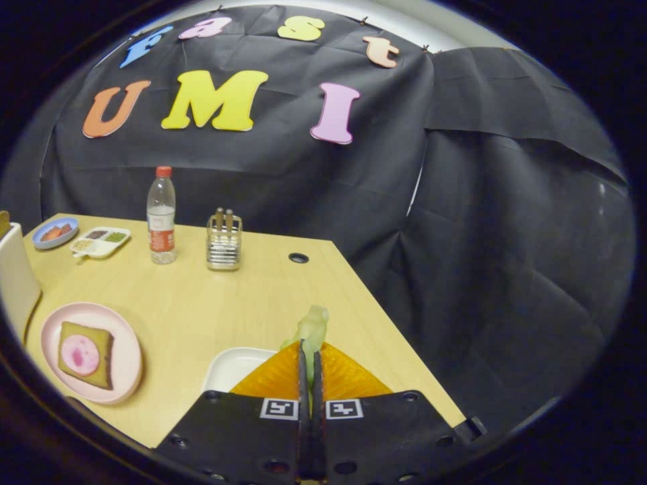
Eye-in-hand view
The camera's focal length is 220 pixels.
**Which is the closer of the two, the light wooden table @ (257, 296) or the white rectangular tray @ (232, 368)?**
the white rectangular tray

**Looking at this photo, is the red cap @ (164, 172) or the point at (251, 159) farther from where the picture was taken?**
the point at (251, 159)

**At what distance from the camera does the shiny metal rack holder @ (224, 244) appear? (in centimetres)**
42.9 centimeters

**What distance is there between the red cap @ (164, 172) and the light wooden table @ (257, 296)? (in centimetres)**
34.3 centimeters

**Estimate the distance from the camera to the point at (373, 120). (in centimetres)**
73.8 centimeters

